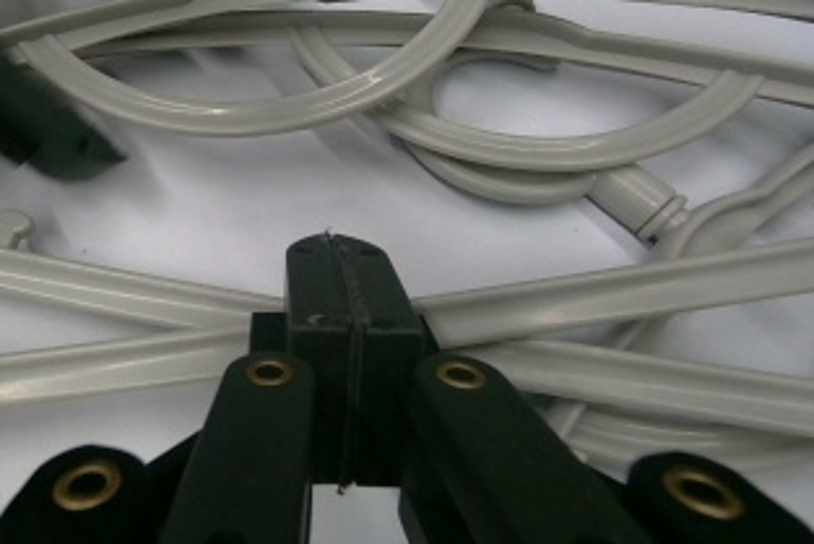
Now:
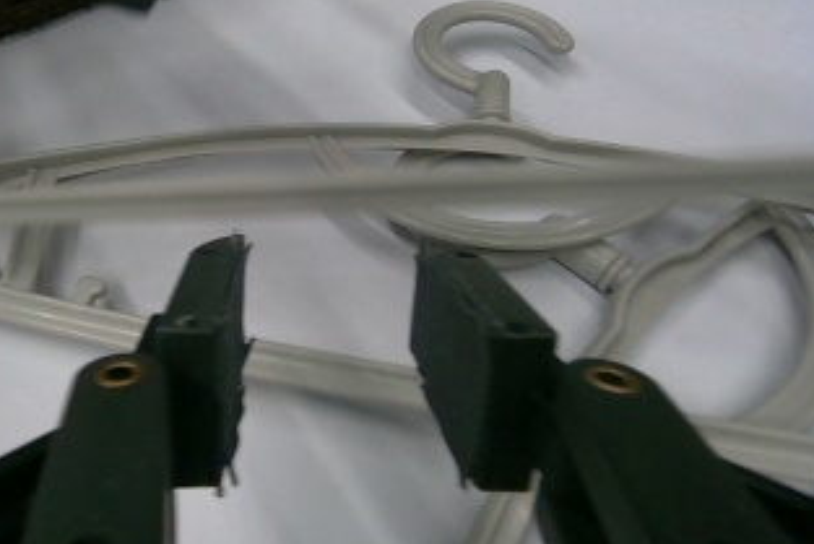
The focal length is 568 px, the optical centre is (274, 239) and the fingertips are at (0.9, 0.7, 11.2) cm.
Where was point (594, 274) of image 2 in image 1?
[635, 218]
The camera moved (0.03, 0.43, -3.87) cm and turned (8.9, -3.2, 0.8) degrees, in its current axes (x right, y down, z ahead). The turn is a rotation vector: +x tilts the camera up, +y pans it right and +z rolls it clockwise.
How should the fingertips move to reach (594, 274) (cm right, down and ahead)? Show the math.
Match in image 1: (635, 218)
Lens distortion: small
Without the rotation = (635, 218) rotated by (-8.9, 3.2, -0.8) degrees = (684, 302)
Parallax in x = 684 - 594 = 90 px
Pixels from centre = 684 - 274 = 410 px
Depth = (focal length * move right - pixels from centre * move ahead) / parallax = (568 * 0.03 - 410 * (-3.87)) / 90 = (17.04 - (-1586.7)) / 90 = 1603.74 / 90 = 17.8 cm
Right of the camera = (x - centre x) * depth / focal length = (594 - 274) * 17.8 / 568 = 10.0 cm
Down from the camera = (y - centre y) * depth / focal length = (274 - 239) * 17.8 / 568 = 1.1 cm
Offset = (right, down, depth) - fingertips = (10.0, 1.1, 17.8) - (0.9, 0.7, 11.2) = (9.1, 0.4, 6.6) cm
Would the fingertips close on that exact spot? no
